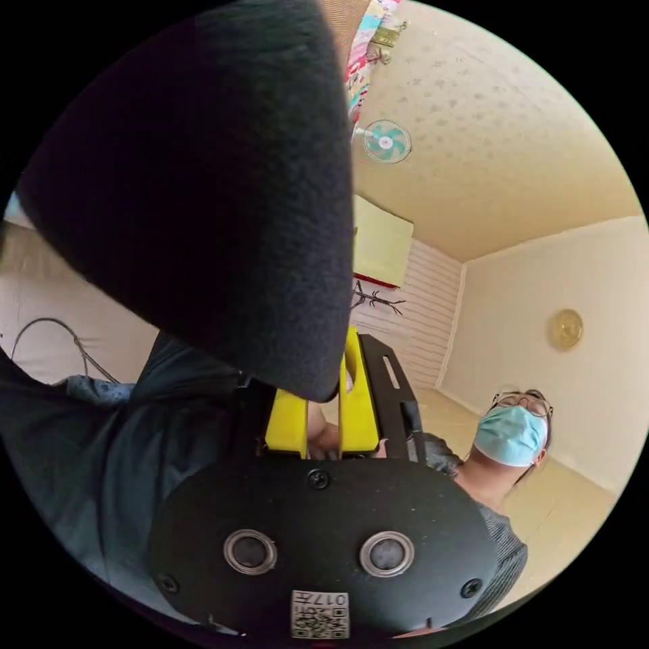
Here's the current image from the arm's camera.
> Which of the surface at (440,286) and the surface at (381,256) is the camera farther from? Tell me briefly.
The surface at (440,286).
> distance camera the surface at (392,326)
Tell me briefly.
Roughly 2.85 m.
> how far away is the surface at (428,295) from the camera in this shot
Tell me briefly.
I'd estimate 2.92 m.
